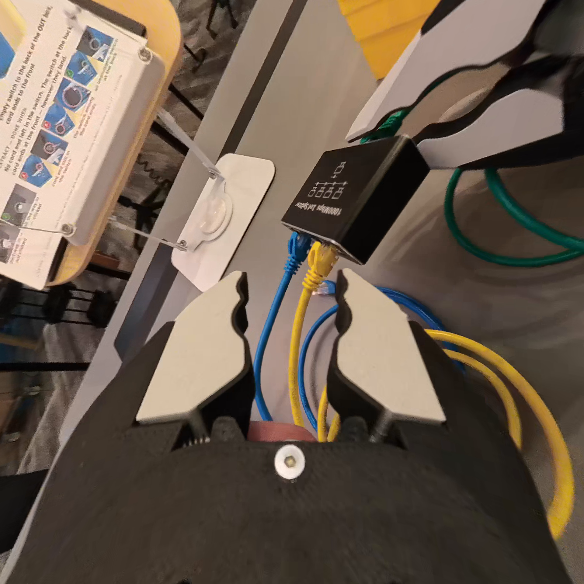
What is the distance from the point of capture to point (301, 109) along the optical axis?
1.195ft

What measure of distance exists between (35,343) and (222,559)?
463.2 cm

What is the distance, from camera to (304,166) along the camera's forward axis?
1.090 ft

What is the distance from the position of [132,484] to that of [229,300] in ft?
0.212

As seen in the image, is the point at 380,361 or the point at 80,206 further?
the point at 80,206

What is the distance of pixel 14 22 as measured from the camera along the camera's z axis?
24.1 centimetres

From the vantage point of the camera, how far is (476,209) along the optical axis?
205 millimetres

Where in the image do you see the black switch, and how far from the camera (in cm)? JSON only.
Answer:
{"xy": [354, 202], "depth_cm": 12.7}

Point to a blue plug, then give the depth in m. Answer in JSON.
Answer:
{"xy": [297, 246], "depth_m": 0.167}

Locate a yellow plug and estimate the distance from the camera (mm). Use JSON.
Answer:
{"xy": [322, 256], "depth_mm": 140}

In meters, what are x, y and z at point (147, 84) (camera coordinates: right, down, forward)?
(-0.149, -0.213, 0.252)

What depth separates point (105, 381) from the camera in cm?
51.0

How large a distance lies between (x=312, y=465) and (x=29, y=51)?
0.430 meters

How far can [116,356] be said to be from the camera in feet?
1.672

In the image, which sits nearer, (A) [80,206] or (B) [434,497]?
(B) [434,497]

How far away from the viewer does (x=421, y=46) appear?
0.365 feet

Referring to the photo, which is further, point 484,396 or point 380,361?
point 484,396

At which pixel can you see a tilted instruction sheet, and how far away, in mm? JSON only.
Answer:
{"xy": [63, 126], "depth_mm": 253}

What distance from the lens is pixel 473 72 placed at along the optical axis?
23.3 cm

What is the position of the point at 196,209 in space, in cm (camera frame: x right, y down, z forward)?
(-17.8, -15.3, 45.7)

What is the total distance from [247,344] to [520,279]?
0.208 m
